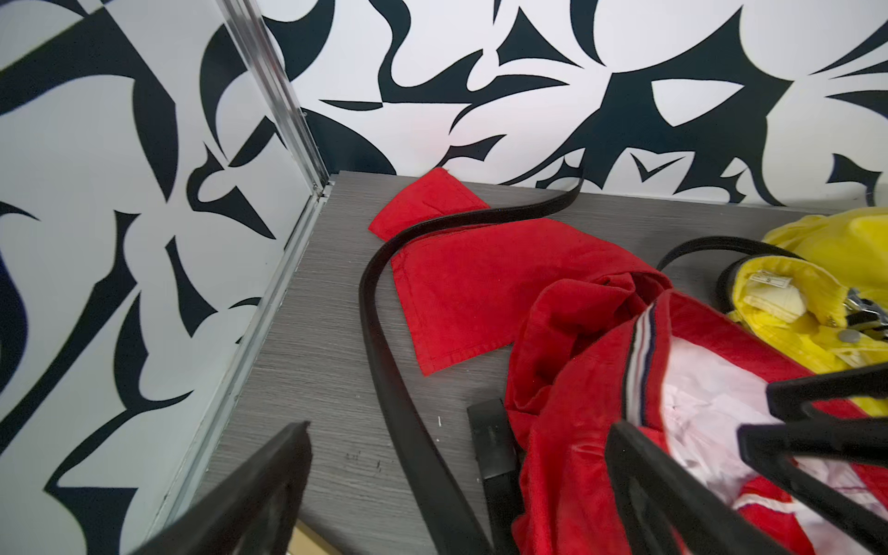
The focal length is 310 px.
Q: What distance along the pointing axis separates the jaws from the black belt at (379, 336)?
A: The black belt at (379, 336) is 0.230 m ahead.
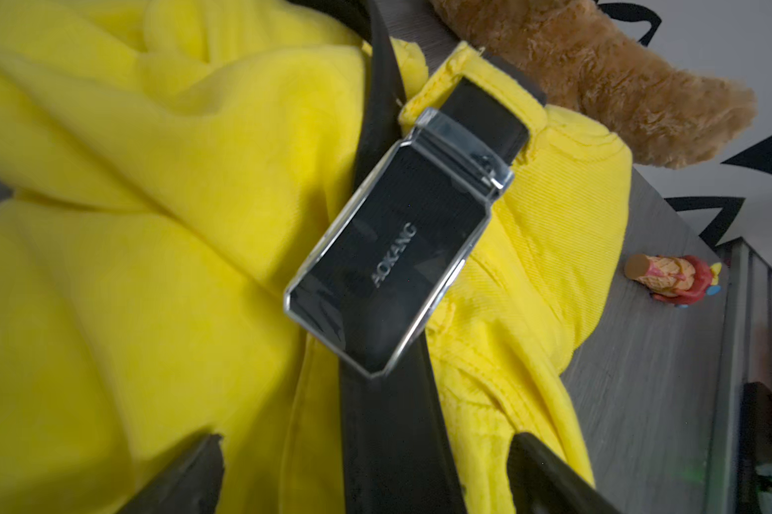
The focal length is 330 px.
Q: What distance along the pointing axis separates the jaws from the rigid chrome-edged buckle at (388, 269)?
A: The rigid chrome-edged buckle at (388, 269) is 0.019 m ahead.
